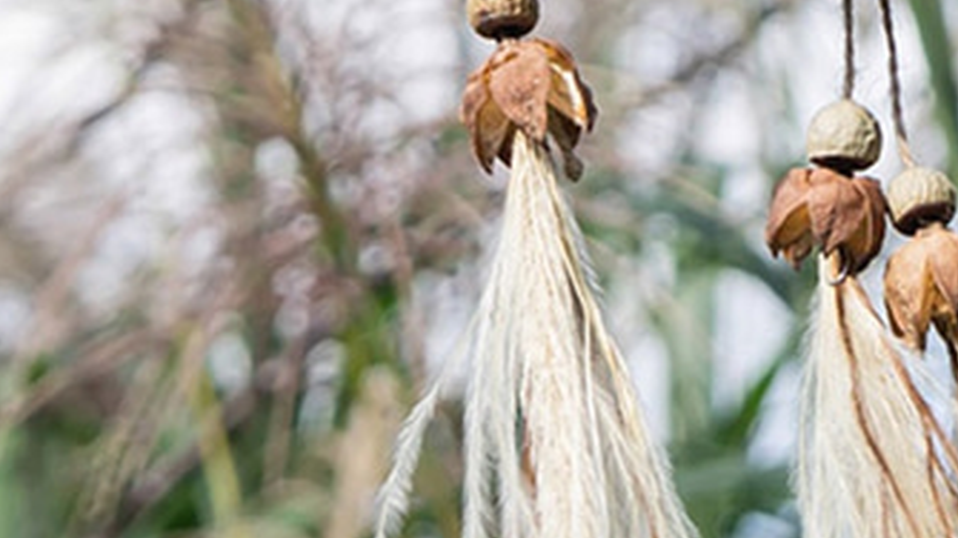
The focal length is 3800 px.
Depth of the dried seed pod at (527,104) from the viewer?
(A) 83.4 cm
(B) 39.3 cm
A
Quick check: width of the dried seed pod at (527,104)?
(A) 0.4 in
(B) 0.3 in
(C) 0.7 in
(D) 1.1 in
D
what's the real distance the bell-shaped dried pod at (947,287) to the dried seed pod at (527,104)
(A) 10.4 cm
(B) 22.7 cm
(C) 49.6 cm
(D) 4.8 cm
A
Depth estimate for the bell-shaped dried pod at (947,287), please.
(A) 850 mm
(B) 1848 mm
A
